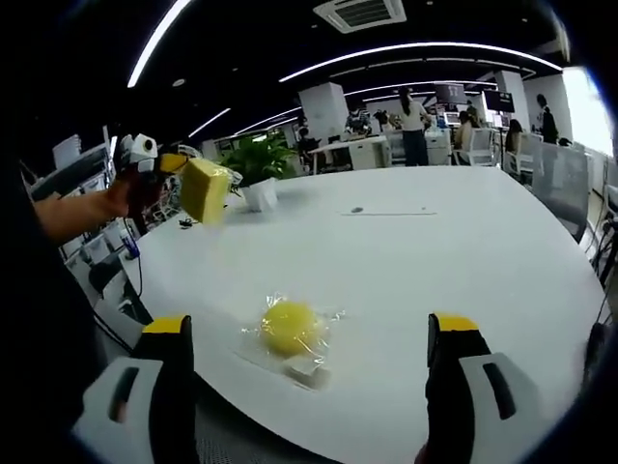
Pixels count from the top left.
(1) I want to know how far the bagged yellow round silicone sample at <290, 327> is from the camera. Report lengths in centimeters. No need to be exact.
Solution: 25 centimeters
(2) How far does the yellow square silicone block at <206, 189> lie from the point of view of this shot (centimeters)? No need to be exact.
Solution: 26 centimeters
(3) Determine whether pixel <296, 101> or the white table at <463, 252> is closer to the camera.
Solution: The white table at <463, 252>
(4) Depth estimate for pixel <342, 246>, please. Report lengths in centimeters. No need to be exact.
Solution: 48 centimeters
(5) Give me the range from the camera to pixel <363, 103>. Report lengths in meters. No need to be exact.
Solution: 5.53 meters
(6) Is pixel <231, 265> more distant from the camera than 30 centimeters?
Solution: Yes
